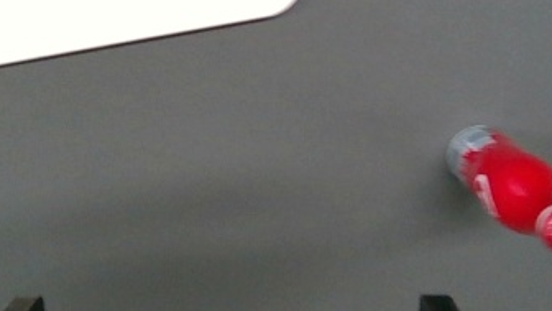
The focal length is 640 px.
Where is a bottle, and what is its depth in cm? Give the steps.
Location: (518, 186)
Edge pixels: (499, 219), (551, 167)
Size in the image = √((551 − 499)² + (219 − 167)²) = 74 px
True size ≈ 4.8 cm
Depth = focal length × true size ÷ size in the image = 640 × 4.8 ÷ 74 = 41.5 cm
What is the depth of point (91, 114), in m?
0.519
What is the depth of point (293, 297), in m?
0.541
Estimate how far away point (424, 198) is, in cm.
52.8
